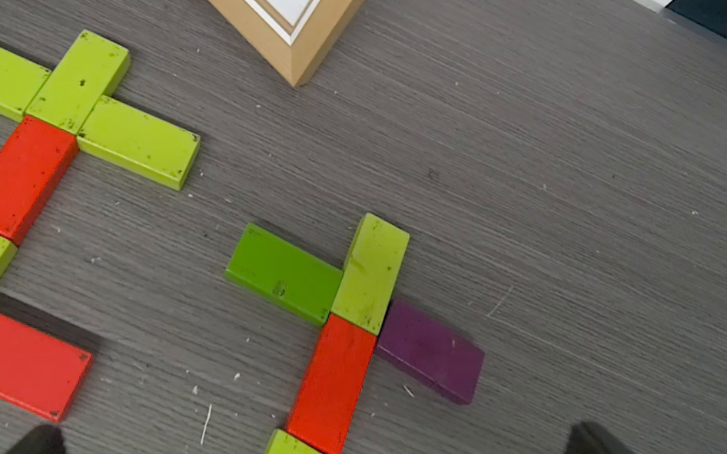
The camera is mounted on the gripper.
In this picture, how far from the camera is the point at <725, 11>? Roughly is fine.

The depth at the point at <725, 11> is 48 cm.

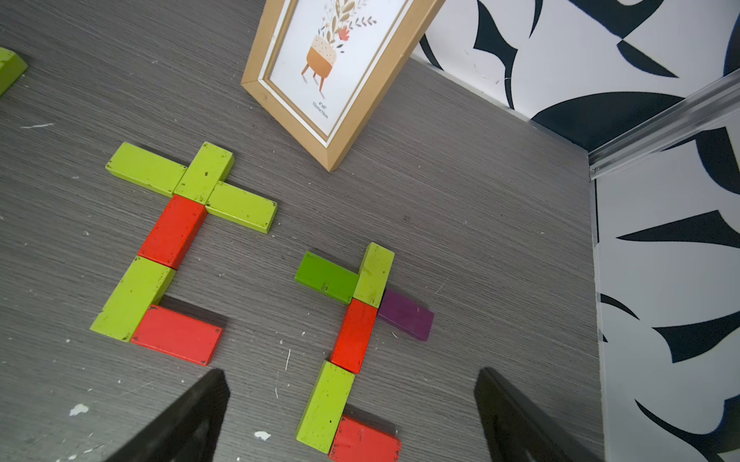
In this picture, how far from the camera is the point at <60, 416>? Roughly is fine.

The depth at the point at <60, 416> is 19 cm.

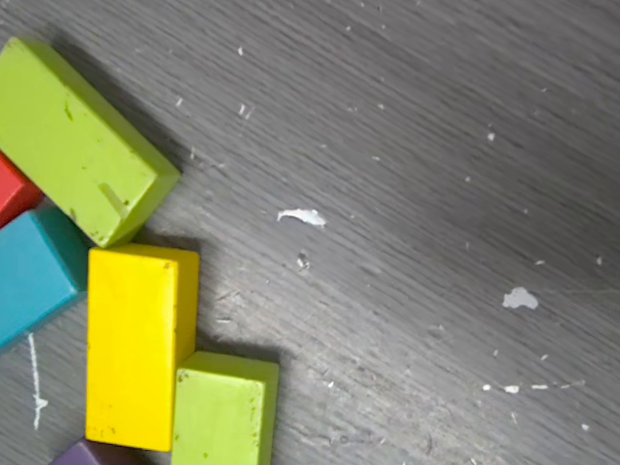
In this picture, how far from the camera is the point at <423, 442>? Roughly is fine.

The depth at the point at <423, 442> is 18 cm.

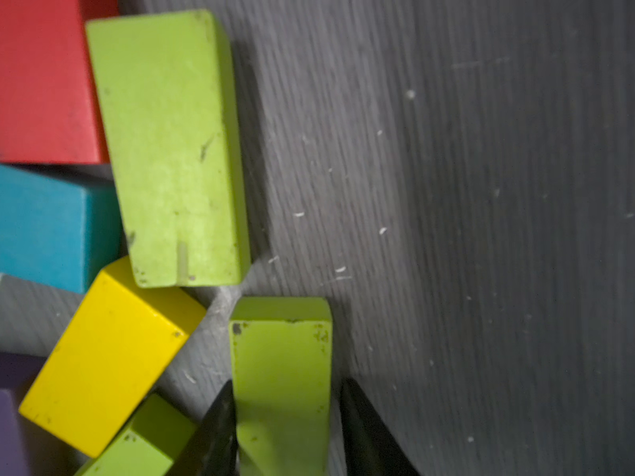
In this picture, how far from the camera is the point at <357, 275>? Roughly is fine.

The depth at the point at <357, 275> is 8 cm.

